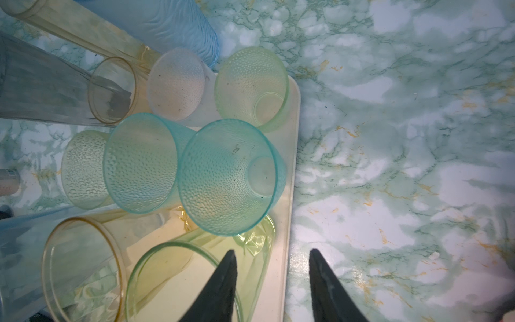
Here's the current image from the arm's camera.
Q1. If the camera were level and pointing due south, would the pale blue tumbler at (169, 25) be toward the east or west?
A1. east

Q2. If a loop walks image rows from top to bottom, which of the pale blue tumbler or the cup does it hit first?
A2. the pale blue tumbler

